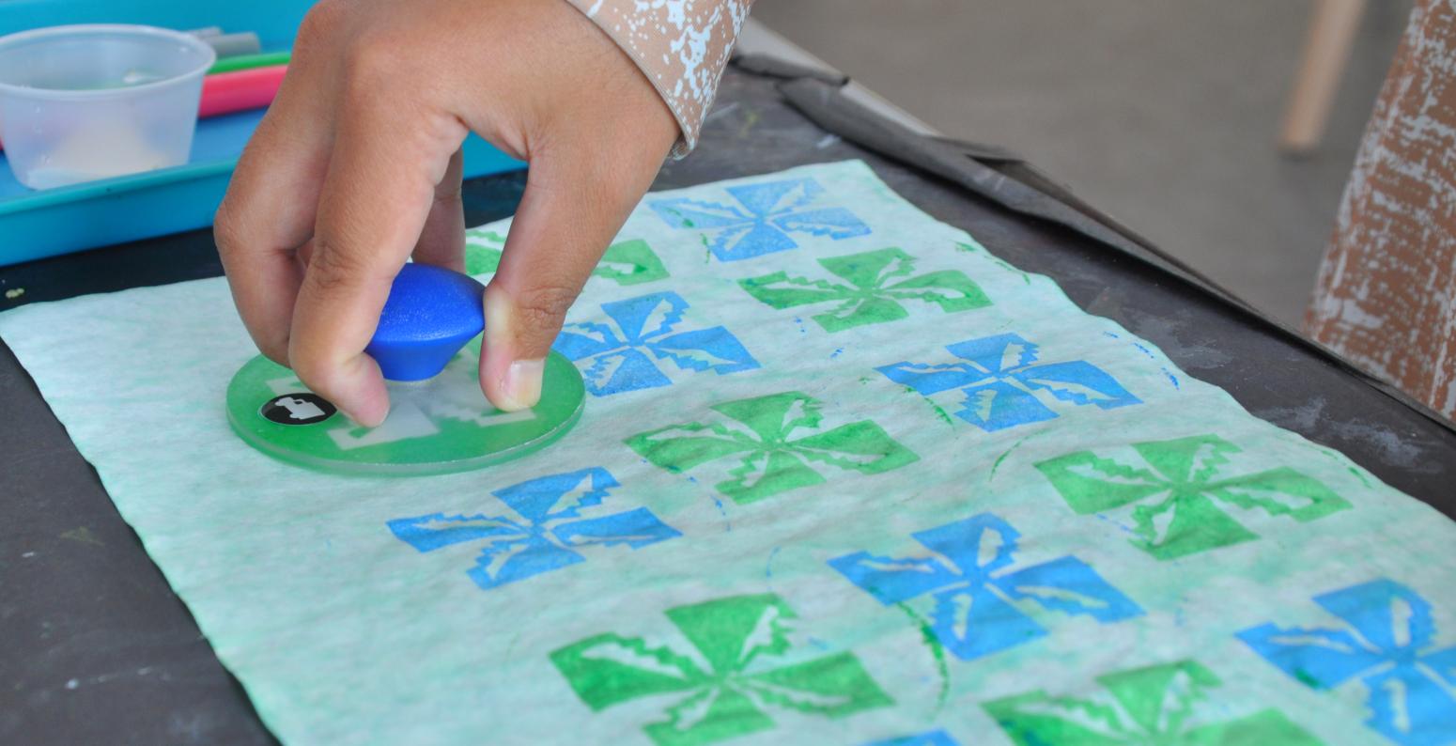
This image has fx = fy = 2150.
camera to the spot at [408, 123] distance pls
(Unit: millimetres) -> 474 mm
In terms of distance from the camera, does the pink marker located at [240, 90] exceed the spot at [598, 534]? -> yes
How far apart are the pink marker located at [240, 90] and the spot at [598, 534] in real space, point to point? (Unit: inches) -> 9.7 in
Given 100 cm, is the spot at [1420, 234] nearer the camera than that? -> yes
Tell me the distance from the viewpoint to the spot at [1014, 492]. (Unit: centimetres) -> 49.3 cm
